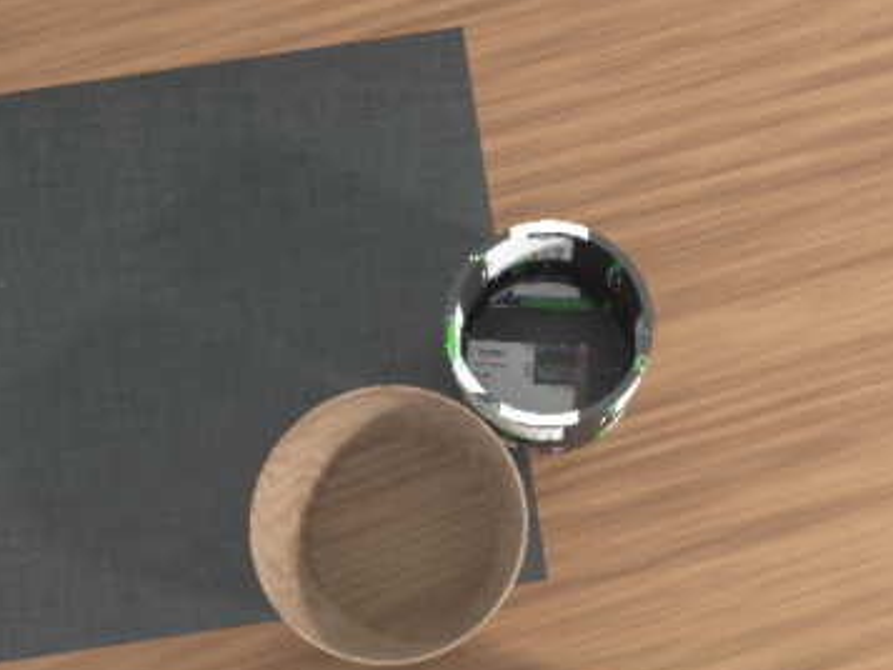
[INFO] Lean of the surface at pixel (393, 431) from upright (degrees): 14
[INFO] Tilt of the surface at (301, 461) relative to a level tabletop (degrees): 81
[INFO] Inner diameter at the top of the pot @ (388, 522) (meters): 0.109
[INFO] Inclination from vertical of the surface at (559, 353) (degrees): 90
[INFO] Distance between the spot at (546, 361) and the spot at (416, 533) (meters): 0.100
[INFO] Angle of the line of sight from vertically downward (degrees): 14
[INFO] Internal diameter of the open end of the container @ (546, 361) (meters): 0.077
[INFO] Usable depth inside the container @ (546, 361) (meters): 0.078
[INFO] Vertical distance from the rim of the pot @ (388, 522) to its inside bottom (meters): 0.070
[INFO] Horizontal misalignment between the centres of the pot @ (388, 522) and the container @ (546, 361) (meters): 0.103
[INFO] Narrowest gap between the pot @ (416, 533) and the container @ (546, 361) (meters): 0.004
